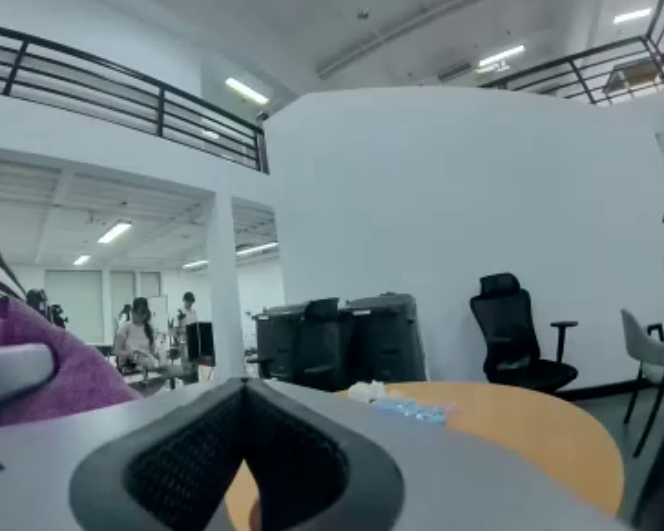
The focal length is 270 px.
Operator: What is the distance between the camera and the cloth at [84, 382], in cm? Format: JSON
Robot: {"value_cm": 11.1}
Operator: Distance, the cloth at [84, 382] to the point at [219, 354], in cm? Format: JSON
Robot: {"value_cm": 269.7}
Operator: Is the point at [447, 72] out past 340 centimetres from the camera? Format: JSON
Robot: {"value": true}
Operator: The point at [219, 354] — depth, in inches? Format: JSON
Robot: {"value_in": 98.4}
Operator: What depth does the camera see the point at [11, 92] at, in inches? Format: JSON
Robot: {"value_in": 37.2}
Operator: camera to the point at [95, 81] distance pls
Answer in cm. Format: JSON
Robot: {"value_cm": 161.4}
